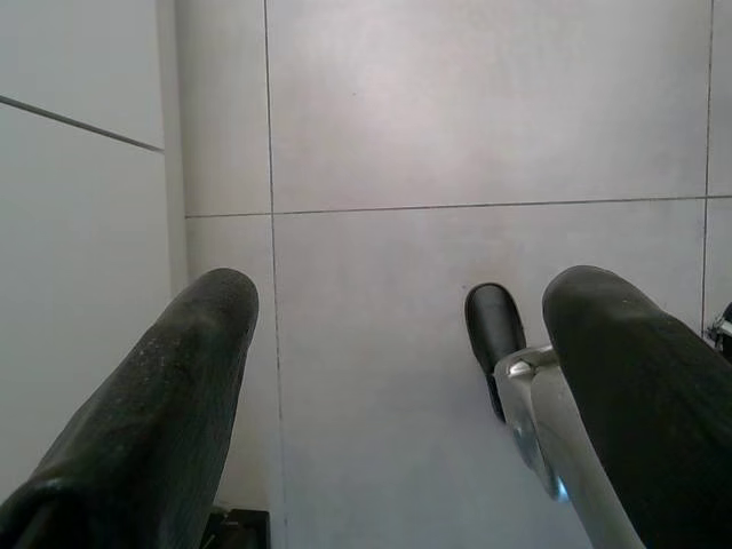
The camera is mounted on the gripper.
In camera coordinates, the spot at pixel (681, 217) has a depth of 60.4 cm.
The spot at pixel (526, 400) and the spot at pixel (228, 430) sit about 26.6 cm from each other.
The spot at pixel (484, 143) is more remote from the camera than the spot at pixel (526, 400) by 33.0 cm.
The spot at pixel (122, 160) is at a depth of 51.4 cm.
